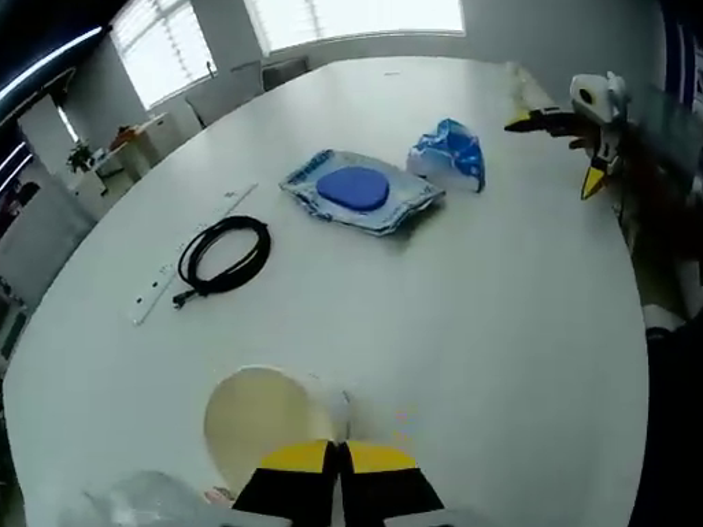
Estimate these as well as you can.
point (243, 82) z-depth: 1.300 m
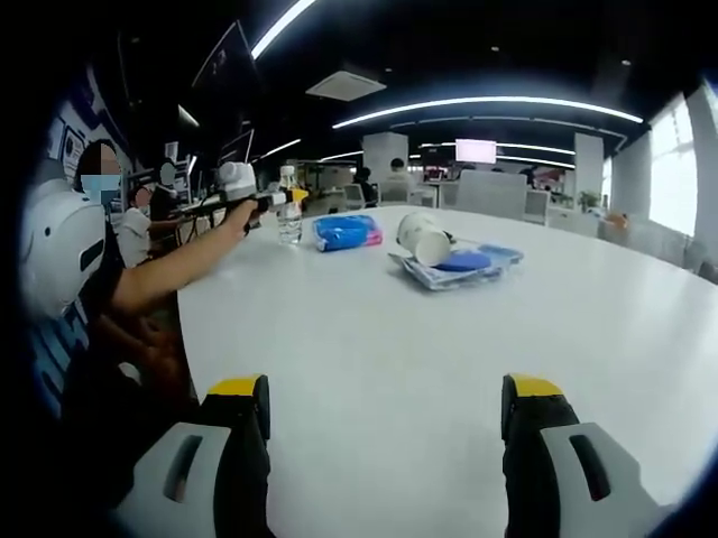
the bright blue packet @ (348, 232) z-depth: 0.482 m
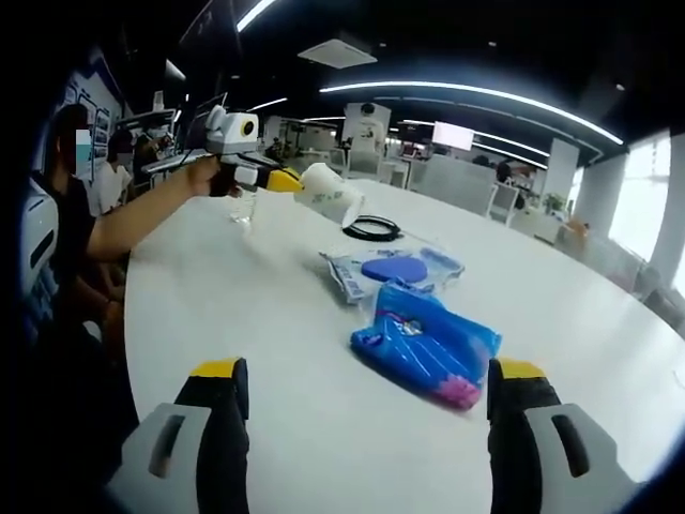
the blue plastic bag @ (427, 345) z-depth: 0.191 m
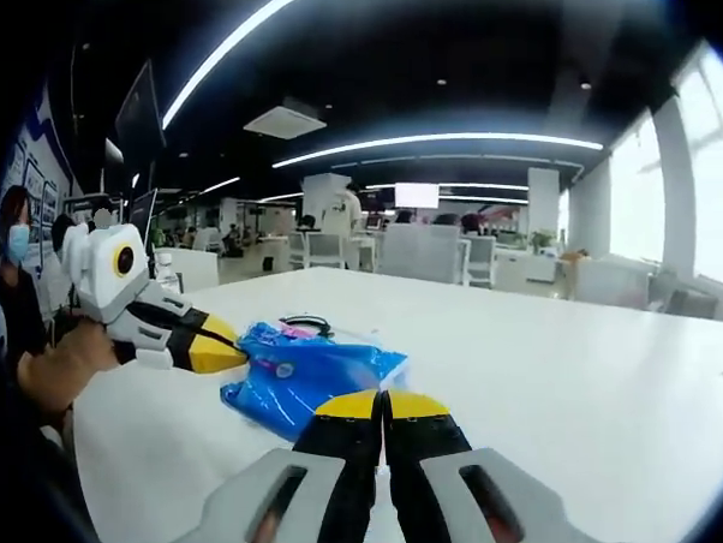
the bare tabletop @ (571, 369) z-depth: 0.313 m
